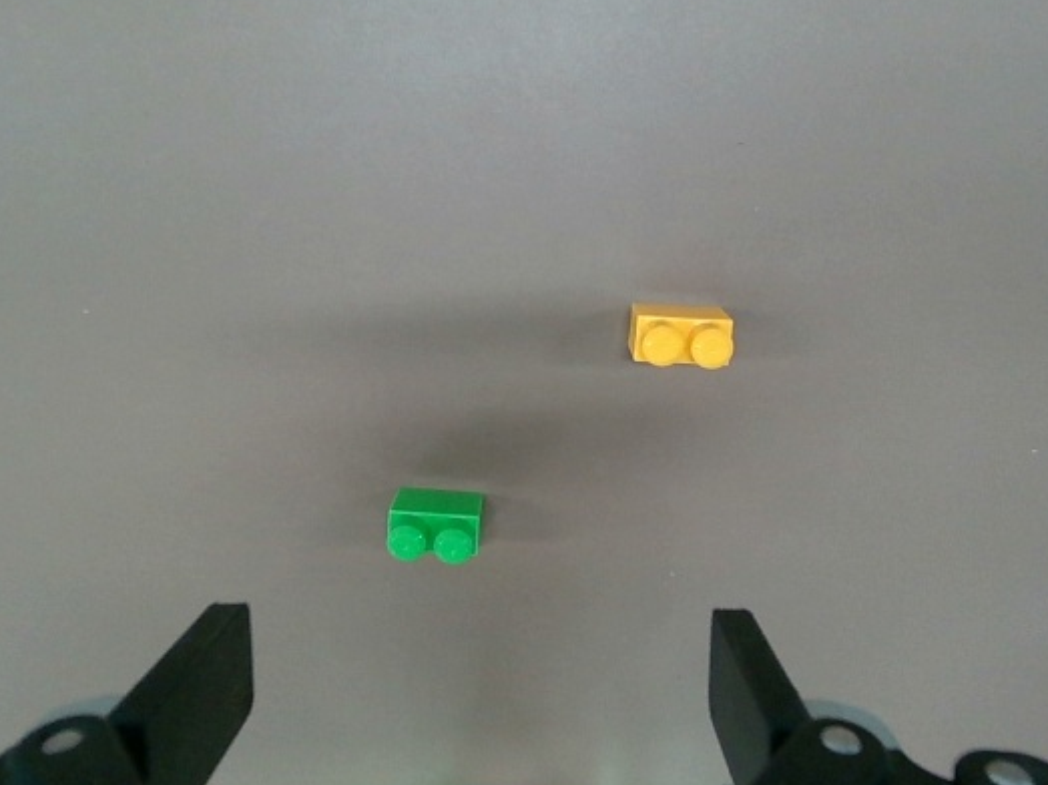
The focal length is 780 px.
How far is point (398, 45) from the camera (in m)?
0.491
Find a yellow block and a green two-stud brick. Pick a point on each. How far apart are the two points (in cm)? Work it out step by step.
Yellow block: at (669, 332), depth ~ 49.1 cm
Green two-stud brick: at (432, 520), depth ~ 53.1 cm
Difference in the image plane ~ 20.1 cm
Depth difference = 53.1 - 49.1 = 4.0 cm
Straight-line distance = sqrt(difference in the image plane**2 + depth difference**2) = sqrt(20.1**2 + 4.0**2) = 20.5 cm
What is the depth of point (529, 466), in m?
0.561
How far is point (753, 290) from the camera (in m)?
0.529
